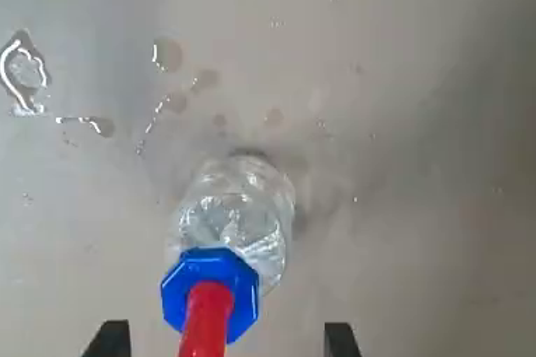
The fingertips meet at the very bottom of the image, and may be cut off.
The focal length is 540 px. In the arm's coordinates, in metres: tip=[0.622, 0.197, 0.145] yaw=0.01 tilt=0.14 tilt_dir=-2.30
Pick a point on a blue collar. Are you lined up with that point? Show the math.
Blue collar: at (230, 275)
Where the gripper would land: (244, 286)
Error right in the image: about -0.005 m
Error up in the image: about 0.004 m
Image right, in the arm's axes = (cos(yaw), sin(yaw)) = (cos(0.01), sin(0.01)) = (1.000, 0.010)
Image up, in the arm's axes = (-sin(yaw), cos(yaw)) = (-0.010, 1.000)
Move = error right * image right + error up * image up = -0.005 * (1.000, 0.010) + 0.004 * (-0.010, 1.000) = (-0.005, 0.004) m
Target = tip + move = (0.622, 0.197) + (-0.005, 0.004) = (0.617, 0.201) m
Distance to move = sqrt((-0.005)^2 + 0.004^2) = 0.006 m
Lined up (within 0.02 m)? 0.006 < 0.02, so yes
